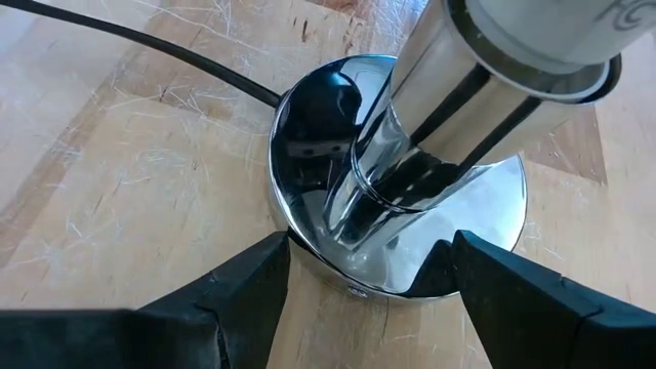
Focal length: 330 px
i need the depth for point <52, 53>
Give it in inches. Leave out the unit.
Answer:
4.6
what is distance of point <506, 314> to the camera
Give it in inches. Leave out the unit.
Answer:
2.9
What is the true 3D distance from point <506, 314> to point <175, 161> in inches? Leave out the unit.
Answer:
4.1
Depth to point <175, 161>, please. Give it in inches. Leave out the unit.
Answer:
4.4
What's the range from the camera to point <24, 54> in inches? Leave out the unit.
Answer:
4.5
